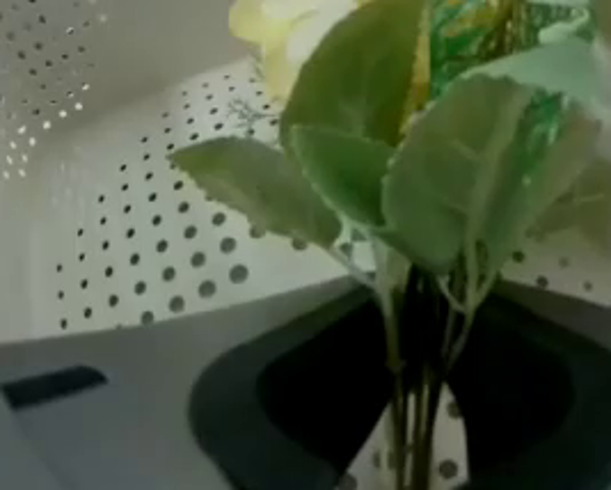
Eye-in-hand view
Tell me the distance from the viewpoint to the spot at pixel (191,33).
7.6 inches.
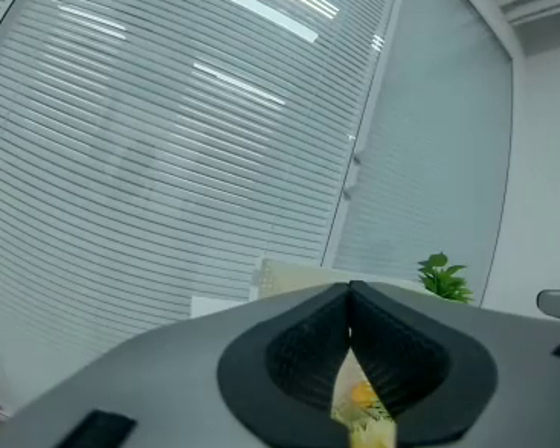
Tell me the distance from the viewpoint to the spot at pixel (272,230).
23.5 inches.
